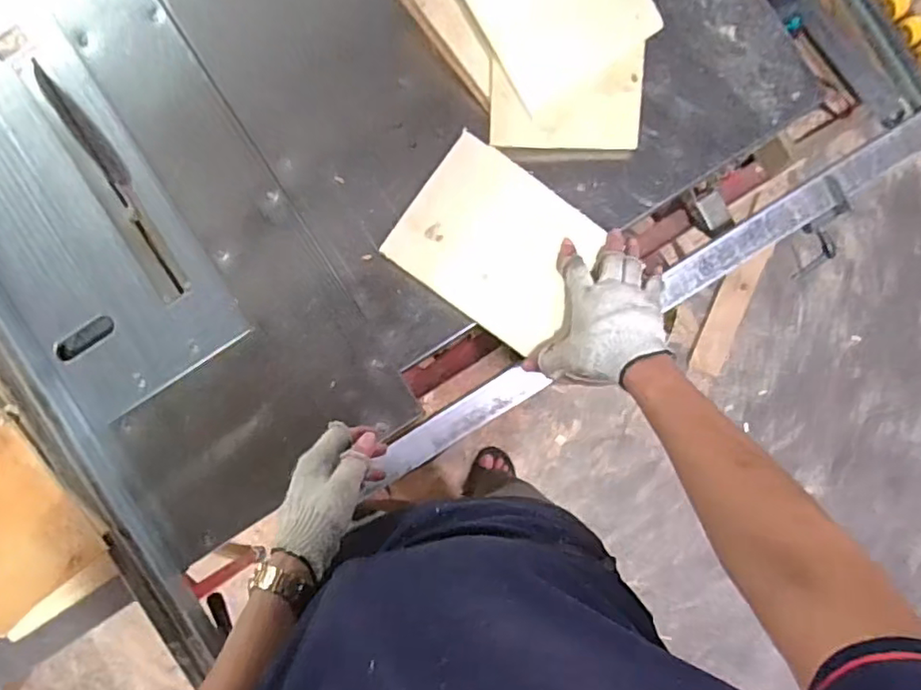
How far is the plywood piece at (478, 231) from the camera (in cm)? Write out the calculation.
Endpoints: (406, 209), (561, 321)
Actual size ≈ 21.1 cm
Size in the image = √((561 − 406)² + (321 − 209)²) = 191 px
Focal length ≈ 600 px
Distance from the camera = focal length × actual size ÷ size in the image = 600 × 21.1 ÷ 191 = 66.3 cm
